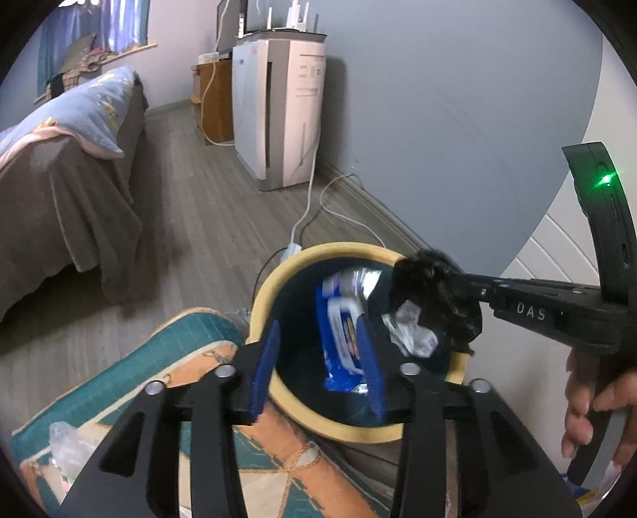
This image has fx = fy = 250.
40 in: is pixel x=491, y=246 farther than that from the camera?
no
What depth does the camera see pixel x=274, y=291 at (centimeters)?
Pixel x=274, y=291 sits about 28.0 cm away.
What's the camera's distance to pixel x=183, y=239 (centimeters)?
Looks like 68.0 cm.
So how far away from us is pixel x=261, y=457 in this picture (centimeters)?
It's about 17.5 cm away.
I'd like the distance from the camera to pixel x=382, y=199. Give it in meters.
It's 0.758 m away.
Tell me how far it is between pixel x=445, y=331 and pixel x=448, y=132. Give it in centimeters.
It comes to 50.2 cm.
